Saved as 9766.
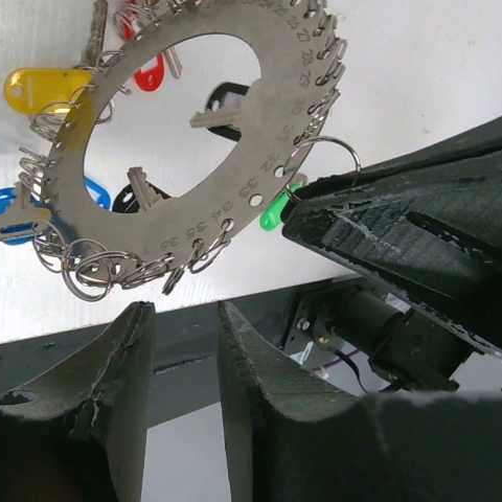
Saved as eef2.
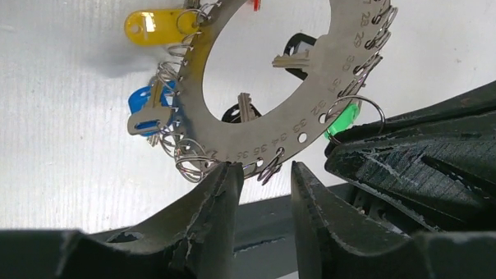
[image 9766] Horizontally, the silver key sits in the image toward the left.
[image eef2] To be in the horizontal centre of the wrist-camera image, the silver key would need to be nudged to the right.
